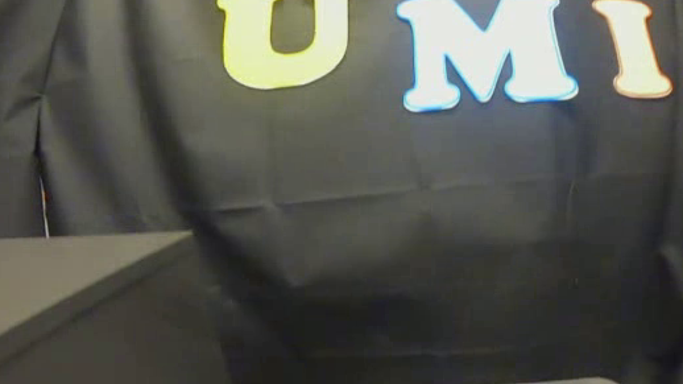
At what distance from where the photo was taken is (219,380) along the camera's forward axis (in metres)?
0.346

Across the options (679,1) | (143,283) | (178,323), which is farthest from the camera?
(679,1)

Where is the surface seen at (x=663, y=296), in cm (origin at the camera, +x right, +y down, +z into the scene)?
(76.4, 27.3, 79.5)

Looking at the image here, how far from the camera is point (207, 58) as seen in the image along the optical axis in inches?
36.48

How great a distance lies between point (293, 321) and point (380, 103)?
0.557 meters

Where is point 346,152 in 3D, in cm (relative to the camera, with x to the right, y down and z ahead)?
(0.7, -9.2, 87.9)

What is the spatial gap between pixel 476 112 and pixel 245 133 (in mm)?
482

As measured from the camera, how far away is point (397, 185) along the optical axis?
852mm

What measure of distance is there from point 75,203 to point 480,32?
1005 mm

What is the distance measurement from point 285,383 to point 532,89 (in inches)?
36.18

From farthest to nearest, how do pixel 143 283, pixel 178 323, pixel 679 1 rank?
1. pixel 679 1
2. pixel 178 323
3. pixel 143 283

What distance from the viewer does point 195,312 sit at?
0.340 m

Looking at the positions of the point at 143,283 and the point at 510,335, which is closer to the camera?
the point at 143,283

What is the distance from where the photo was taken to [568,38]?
0.784 meters

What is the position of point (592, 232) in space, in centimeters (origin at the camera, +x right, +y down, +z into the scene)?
(51.3, 8.8, 77.8)

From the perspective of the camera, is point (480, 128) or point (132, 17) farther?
point (132, 17)

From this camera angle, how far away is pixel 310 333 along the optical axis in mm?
895

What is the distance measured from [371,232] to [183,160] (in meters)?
0.457

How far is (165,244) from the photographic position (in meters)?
0.322

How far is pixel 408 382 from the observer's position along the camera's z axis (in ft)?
2.815

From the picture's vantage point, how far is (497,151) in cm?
80.5

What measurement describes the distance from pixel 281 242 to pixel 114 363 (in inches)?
26.00
